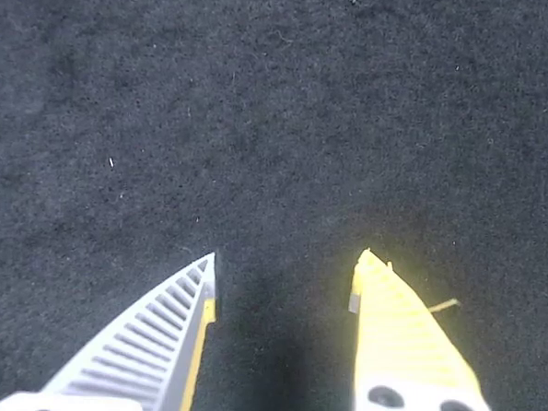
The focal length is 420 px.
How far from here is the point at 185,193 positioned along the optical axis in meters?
0.158

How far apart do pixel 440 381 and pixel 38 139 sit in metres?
0.146

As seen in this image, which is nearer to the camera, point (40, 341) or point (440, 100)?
point (40, 341)

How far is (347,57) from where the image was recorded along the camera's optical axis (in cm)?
17.7

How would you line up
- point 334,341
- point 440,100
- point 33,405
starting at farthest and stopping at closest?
point 440,100 → point 334,341 → point 33,405

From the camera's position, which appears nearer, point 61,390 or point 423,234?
point 61,390

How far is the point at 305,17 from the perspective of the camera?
0.175 meters

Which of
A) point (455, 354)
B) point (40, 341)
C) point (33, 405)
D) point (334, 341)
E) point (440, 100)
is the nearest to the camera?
point (33, 405)

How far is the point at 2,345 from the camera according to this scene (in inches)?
5.51

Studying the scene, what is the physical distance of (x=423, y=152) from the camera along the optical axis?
17.9 centimetres

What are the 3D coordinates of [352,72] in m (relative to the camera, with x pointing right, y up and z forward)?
(0.033, 0.056, 0.177)

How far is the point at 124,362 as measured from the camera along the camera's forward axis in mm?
85

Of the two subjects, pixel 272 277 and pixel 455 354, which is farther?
pixel 272 277

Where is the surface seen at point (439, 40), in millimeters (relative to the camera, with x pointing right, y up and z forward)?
(73, 73, 187)

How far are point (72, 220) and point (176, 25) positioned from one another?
8.4 centimetres

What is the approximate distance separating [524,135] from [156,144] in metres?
0.160

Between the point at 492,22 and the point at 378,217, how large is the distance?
106 mm

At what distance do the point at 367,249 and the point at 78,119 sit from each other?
121 mm

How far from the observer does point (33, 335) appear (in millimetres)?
142

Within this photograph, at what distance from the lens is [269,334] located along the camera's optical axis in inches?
6.23

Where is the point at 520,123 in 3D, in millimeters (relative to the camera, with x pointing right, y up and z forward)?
(110, 37, 190)

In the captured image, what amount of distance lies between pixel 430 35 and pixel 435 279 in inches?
4.15

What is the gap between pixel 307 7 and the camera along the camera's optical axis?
6.92 inches
